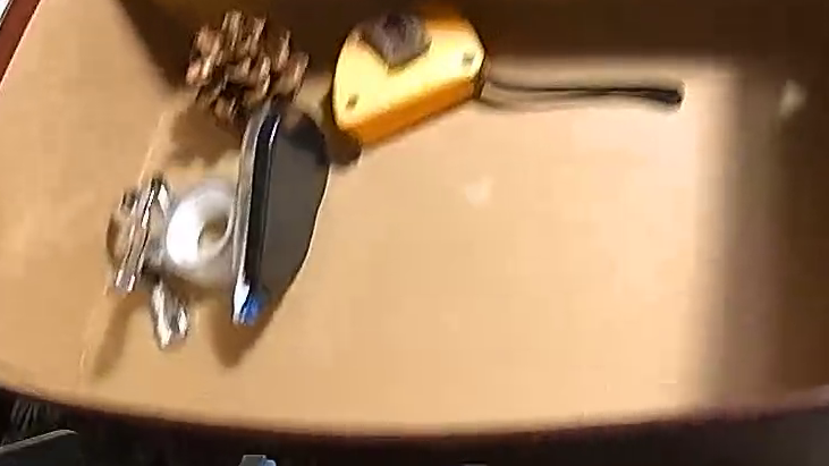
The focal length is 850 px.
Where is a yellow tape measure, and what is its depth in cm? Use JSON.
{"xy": [404, 73], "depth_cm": 33.7}
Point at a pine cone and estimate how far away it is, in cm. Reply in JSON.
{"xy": [245, 61], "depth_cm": 35.0}
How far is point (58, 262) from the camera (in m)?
0.364
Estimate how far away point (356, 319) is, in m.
0.323
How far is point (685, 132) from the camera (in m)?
0.298
